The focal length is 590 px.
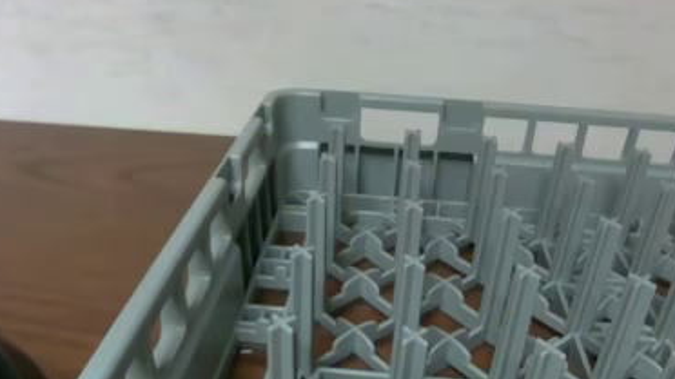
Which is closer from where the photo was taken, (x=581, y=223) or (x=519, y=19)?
(x=581, y=223)

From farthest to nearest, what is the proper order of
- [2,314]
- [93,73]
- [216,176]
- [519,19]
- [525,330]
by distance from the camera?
[93,73], [519,19], [2,314], [216,176], [525,330]

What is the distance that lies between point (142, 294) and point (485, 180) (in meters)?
0.28

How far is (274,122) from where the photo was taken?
445mm

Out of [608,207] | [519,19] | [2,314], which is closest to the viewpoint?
[2,314]

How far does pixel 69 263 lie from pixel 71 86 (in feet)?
0.90

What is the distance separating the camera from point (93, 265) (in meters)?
0.42

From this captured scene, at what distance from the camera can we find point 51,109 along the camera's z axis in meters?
0.64

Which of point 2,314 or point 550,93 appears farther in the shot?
point 550,93

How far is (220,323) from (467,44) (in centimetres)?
37.5

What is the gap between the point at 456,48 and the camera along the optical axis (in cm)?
56.6

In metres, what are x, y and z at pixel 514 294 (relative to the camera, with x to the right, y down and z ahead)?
(0.084, 0.050, 0.274)

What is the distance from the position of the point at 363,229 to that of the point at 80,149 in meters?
0.33

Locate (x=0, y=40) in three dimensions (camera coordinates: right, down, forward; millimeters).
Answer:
(-338, -149, 612)

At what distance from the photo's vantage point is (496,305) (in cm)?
34.1

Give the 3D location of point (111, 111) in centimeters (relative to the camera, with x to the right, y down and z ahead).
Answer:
(-23.6, -8.1, 63.2)

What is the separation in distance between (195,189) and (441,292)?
9.99 inches

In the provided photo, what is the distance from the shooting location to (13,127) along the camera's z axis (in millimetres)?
632

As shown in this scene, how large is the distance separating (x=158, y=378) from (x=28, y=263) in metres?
0.23

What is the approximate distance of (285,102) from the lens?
0.46 metres

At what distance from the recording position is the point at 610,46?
1.805ft

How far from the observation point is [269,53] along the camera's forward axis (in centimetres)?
58.8
